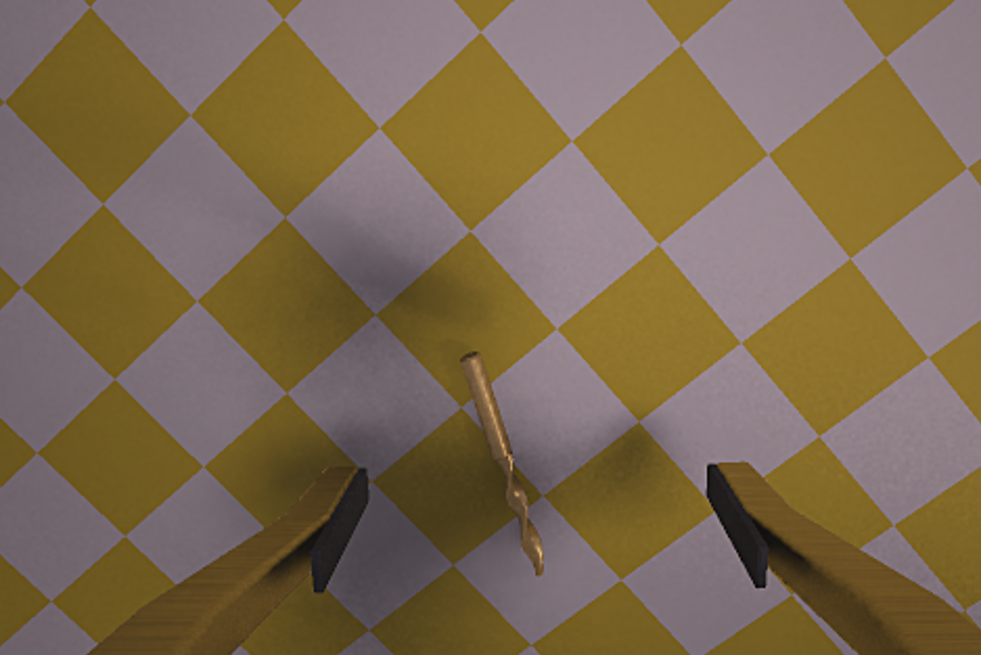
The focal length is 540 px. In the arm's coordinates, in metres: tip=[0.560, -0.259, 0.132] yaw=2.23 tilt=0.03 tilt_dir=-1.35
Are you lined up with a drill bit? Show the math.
Drill bit: at (503, 453)
Where the gripper would land: (539, 398)
Gap right in the image: about -0.013 m
Gap up in the image: about -0.017 m
Image right, in the arm's axes = (cos(yaw), sin(yaw)) = (cos(2.23), sin(2.23)) = (-0.612, 0.790)
Image up, in the arm's axes = (-sin(yaw), cos(yaw)) = (-0.790, -0.612)
Move = gap right * image right + gap up * image up = -0.013 * (-0.612, 0.790) + (-0.017) * (-0.790, -0.612) = (0.021, 0.000) m
New position = tip + move = (0.560, -0.259) + (0.021, 0.000) = (0.581, -0.259) m
Distance to move = sqrt(0.021^2 + 0.000^2) = 0.021 m
Lined up (within 0.02 m)? 0.021 >= 0.02, so no
